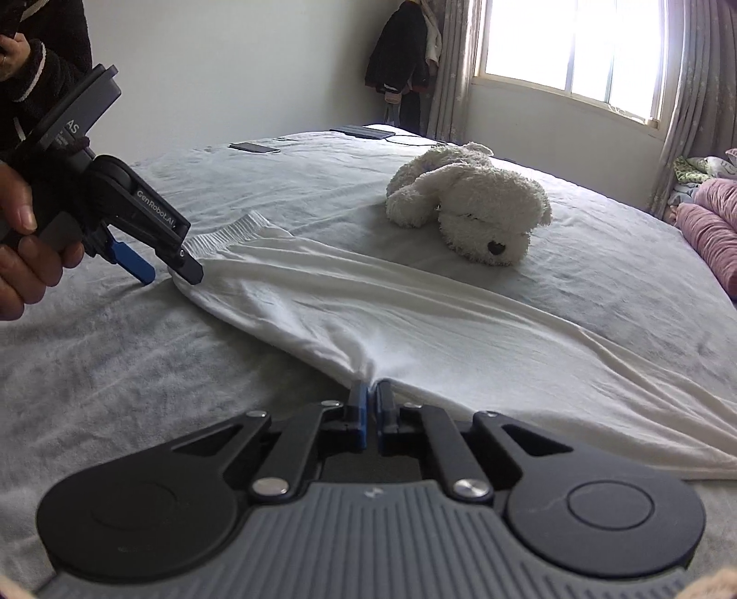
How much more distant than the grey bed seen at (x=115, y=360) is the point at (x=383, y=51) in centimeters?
170.4 cm

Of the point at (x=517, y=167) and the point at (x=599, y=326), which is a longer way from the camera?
The point at (x=517, y=167)

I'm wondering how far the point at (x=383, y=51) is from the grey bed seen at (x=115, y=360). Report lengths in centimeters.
249.6 cm

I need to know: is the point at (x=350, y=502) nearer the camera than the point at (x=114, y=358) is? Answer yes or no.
Yes

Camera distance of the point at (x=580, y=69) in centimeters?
163.4 cm

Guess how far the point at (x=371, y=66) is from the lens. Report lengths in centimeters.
199.1 cm

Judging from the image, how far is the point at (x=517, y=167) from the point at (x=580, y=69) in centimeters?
150.0 cm

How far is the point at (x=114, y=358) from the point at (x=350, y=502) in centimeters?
23.2 cm

